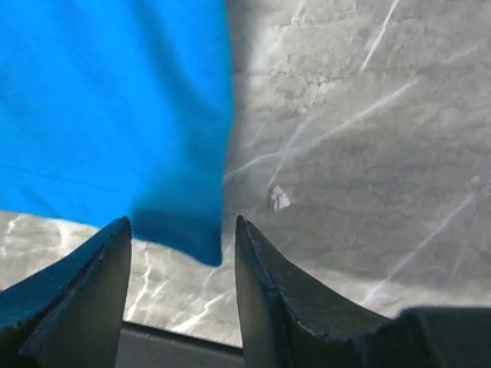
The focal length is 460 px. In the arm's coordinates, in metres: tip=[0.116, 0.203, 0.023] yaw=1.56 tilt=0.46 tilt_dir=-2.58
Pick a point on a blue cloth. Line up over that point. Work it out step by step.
Blue cloth: at (21, 53)
Spot straight below the gripper: (185, 223)
Error right in the picture ≈ -0.053 m
Error up in the picture ≈ 0.053 m
Picture right, in the arm's axes = (cos(yaw), sin(yaw)) = (cos(1.56), sin(1.56)) = (0.011, 1.000)
Picture up, in the arm's axes = (-sin(yaw), cos(yaw)) = (-1.000, 0.011)
Move = error right · picture right + error up · picture up = -0.053 · (0.011, 1.000) + 0.053 · (-1.000, 0.011) = (-0.054, -0.052) m
New position = tip + move = (0.116, 0.203) + (-0.054, -0.052) = (0.062, 0.151) m
Distance to move = √((-0.054)² + (-0.052)²) = 0.075 m
Lined up already (within 0.02 m)? 0.075 ≥ 0.02, so no
